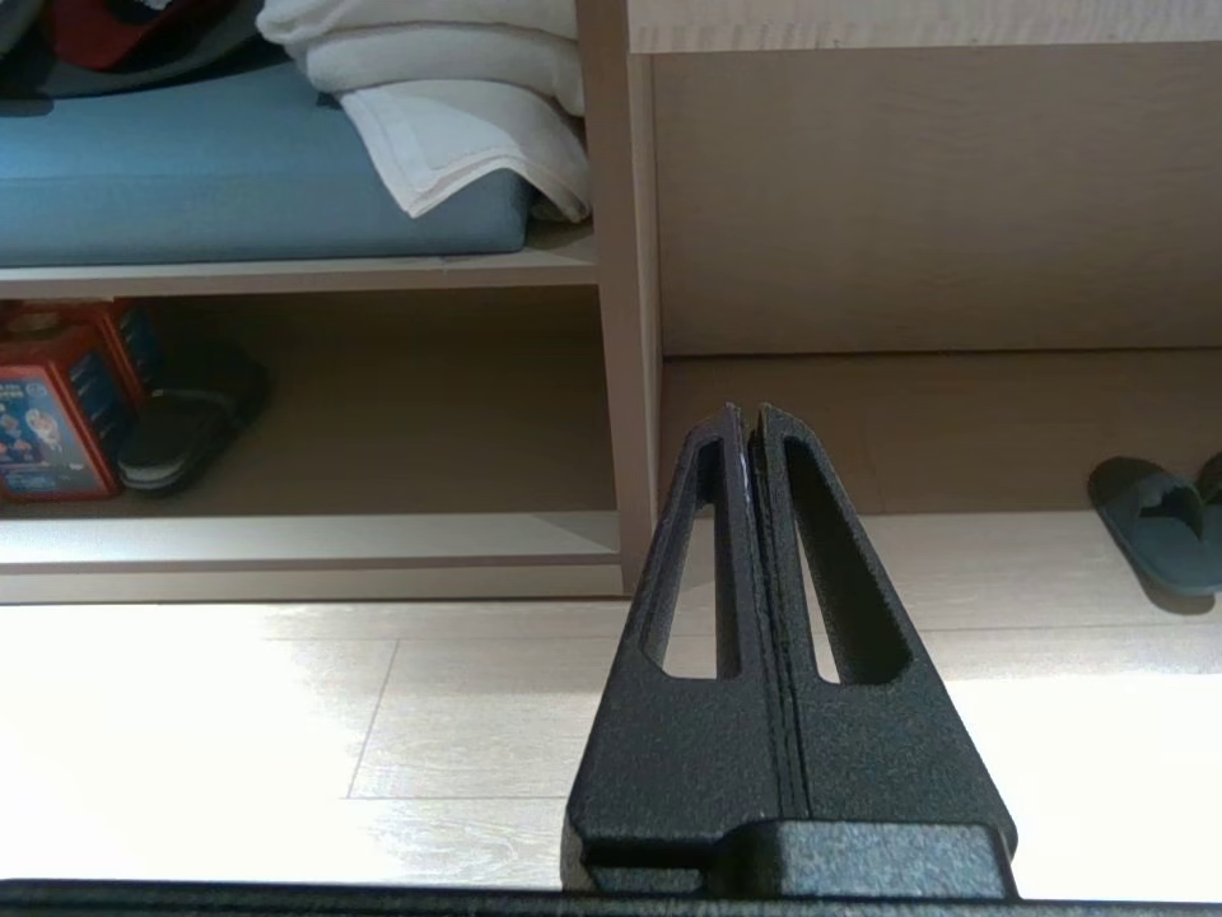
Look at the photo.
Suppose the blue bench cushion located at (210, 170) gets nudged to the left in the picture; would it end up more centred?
no
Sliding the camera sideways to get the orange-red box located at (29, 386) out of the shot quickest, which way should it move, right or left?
right
